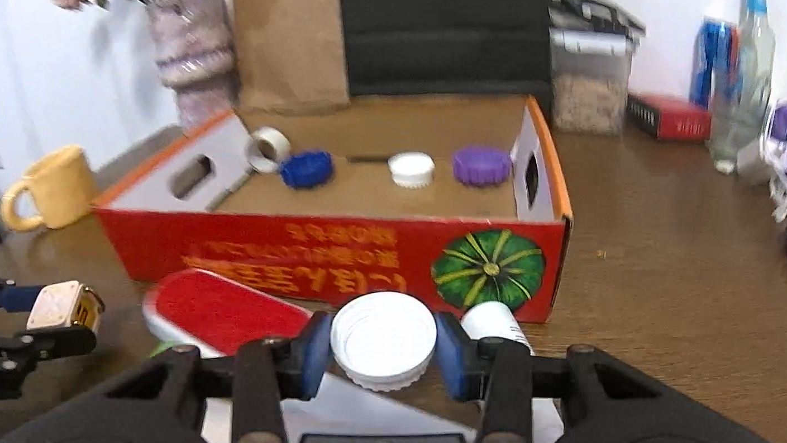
Would the yellow mug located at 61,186 need a longer hook than the white bottle cap located at 384,333 to pull it in to the camera?
yes

To check whether a tray fits between them, you run a ruler from the yellow mug toward the purple cap located at 477,164. Which way in the picture does it point, left or right?
right

Project the centers of the purple cap located at 477,164 and the yellow mug onto the image's horizontal axis. Which end of the resulting interval, right or left, comes from the yellow mug?
left

When painting this scene from back to front, would the yellow mug be painted before the white bottle cap located at 384,333?
yes

